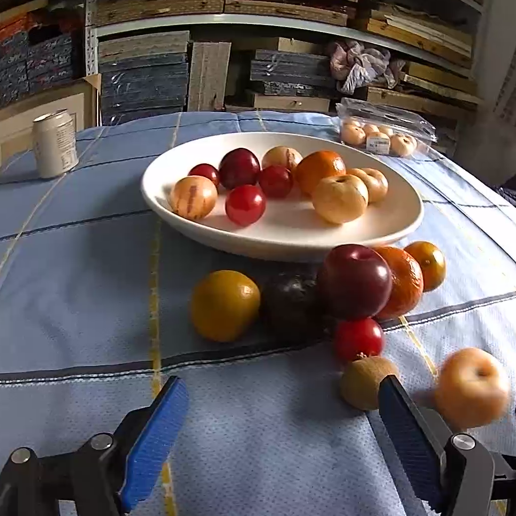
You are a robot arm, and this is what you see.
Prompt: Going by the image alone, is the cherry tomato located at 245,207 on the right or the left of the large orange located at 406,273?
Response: Left.

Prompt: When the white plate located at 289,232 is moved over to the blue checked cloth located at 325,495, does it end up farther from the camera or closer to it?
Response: Closer.

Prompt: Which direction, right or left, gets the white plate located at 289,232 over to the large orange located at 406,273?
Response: Right.

